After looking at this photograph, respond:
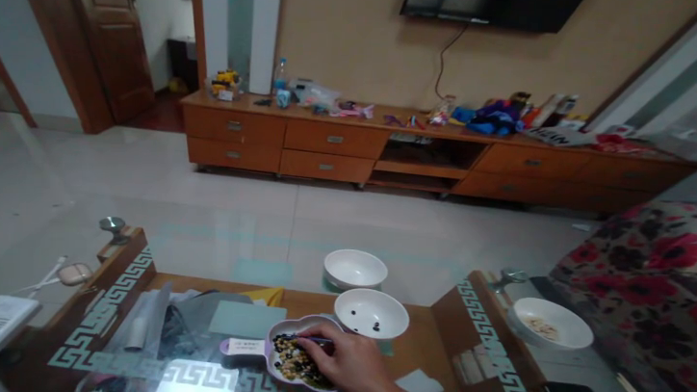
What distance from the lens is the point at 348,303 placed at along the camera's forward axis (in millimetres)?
496

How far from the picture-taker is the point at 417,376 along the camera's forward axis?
722mm

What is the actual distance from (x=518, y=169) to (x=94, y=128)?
112.63 inches

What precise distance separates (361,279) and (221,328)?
28.7 centimetres

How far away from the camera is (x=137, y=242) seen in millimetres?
670

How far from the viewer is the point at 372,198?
205.5 cm

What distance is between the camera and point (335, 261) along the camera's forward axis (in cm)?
56.8

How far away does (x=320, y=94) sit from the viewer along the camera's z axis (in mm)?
1782

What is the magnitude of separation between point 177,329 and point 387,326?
18.85 inches

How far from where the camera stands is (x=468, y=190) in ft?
6.938

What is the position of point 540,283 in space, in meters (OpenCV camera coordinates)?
(0.827, 0.523, 1.460)

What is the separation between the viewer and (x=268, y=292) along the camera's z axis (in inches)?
32.29

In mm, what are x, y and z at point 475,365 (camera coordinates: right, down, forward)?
(336, 582, 759)

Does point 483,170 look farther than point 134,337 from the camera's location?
Yes

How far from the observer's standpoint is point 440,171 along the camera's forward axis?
2048mm

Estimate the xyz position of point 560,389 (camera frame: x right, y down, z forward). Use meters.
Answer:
(0.301, 0.364, 0.428)

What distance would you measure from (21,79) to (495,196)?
3.205 metres

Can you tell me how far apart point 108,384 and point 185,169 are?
1.915 meters

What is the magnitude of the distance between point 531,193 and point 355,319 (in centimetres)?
202.8
